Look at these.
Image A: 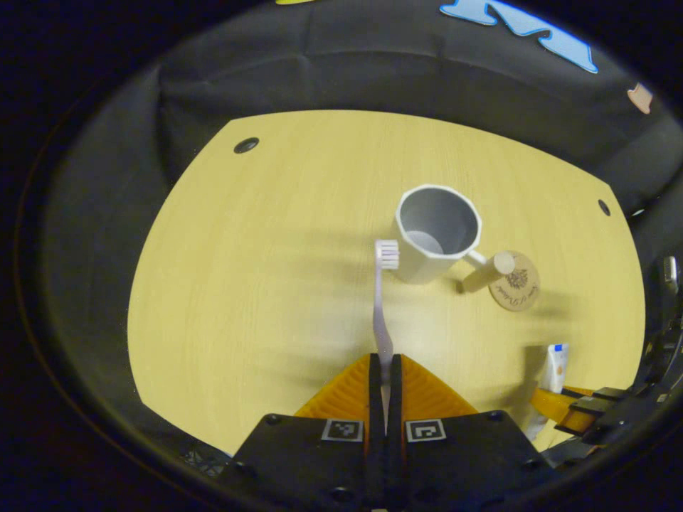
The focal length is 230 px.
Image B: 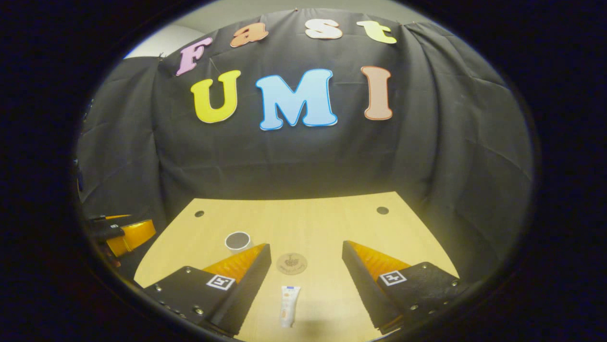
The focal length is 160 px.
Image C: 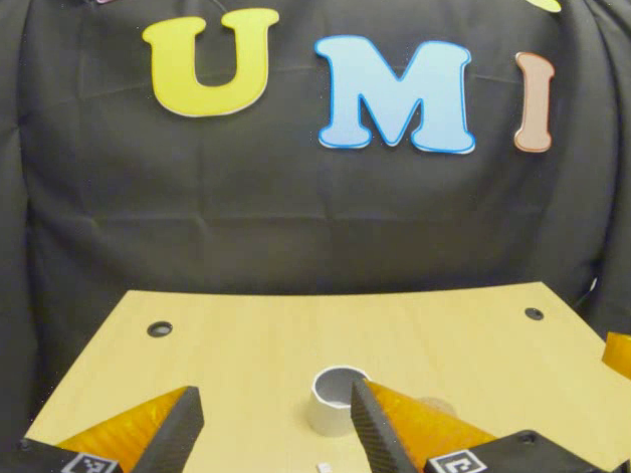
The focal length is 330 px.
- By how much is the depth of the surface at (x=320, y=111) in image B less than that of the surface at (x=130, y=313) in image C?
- 17.6 cm
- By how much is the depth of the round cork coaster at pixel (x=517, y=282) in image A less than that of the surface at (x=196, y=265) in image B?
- 7.7 cm
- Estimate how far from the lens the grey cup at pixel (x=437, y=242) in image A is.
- 26.1 cm
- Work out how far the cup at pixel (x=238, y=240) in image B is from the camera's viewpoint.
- 35.0 cm
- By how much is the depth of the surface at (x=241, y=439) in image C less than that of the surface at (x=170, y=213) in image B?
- 42.9 cm
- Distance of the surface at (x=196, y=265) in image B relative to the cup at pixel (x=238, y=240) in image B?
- 20.6 cm
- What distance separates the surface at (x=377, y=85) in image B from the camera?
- 44.3 cm
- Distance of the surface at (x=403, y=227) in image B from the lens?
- 44.9 cm
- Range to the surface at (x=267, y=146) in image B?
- 58.3 cm
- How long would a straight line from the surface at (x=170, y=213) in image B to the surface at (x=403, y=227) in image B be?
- 143.1 cm
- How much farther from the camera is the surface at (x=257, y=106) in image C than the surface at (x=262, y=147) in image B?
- 15.7 cm
